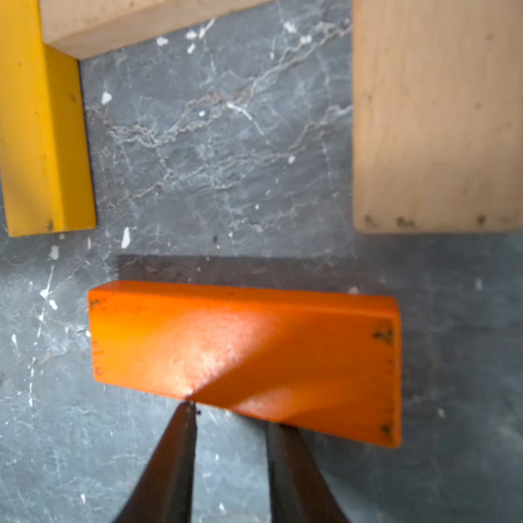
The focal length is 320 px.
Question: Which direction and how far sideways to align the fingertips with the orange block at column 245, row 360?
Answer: 0.2 cm right

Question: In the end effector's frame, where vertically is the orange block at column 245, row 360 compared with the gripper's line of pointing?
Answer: 2.5 cm up

